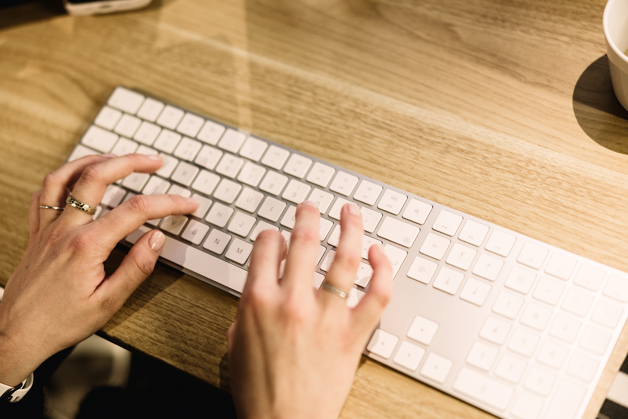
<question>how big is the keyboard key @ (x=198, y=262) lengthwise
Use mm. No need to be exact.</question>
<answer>91 millimetres.</answer>
